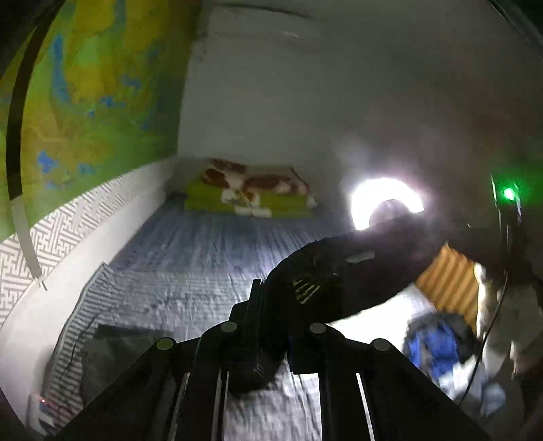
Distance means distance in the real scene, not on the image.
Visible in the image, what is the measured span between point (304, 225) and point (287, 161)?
2.025ft

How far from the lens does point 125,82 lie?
446mm

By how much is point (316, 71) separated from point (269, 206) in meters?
1.147

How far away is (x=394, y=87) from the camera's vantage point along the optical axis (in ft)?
3.950

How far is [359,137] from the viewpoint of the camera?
58.31 inches

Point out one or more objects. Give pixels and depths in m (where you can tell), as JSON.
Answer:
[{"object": "wall", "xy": [68, 101]}, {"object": "striped bed", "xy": [190, 264], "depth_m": 0.832}, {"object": "pants", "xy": [343, 271]}]

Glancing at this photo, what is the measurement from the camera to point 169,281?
2.332 feet

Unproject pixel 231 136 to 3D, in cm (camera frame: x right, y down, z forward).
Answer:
(-31.4, -73.9, 148.7)

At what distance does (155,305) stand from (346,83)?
6.083ft

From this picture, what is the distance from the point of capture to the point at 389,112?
132.7 centimetres

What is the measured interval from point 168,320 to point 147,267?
316 millimetres

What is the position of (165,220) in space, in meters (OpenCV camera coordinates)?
(-0.666, -0.067, 1.190)

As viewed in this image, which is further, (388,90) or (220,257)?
(388,90)

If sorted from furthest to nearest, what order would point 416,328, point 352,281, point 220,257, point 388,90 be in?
1. point 388,90
2. point 220,257
3. point 416,328
4. point 352,281

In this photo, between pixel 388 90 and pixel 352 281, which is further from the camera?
pixel 388 90

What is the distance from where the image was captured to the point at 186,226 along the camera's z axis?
115.0 centimetres

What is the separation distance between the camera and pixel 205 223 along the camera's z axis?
1212mm

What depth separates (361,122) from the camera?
1.421 meters
